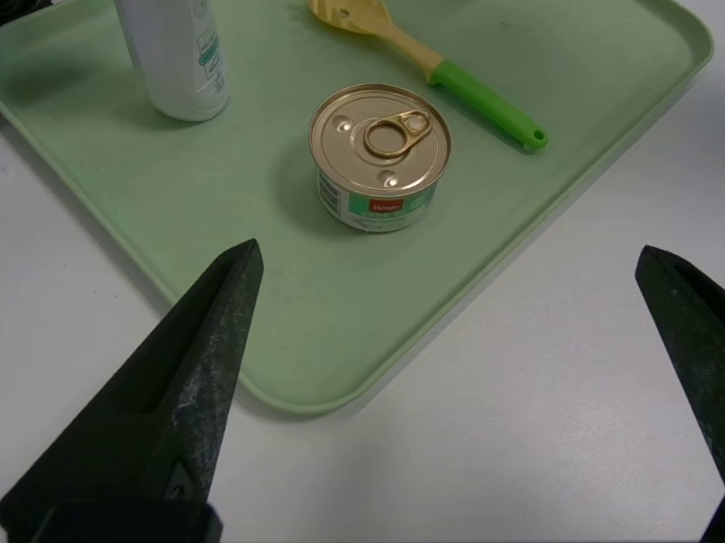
Please tell me the depth of the can at (379, 156) as seen from the camera.
0.231 meters
Please tell me the depth of pixel (448, 418) as seen from the camera.
0.215 meters
Please tell me the depth of pixel (455, 84) as seen from the camera.
0.283 meters
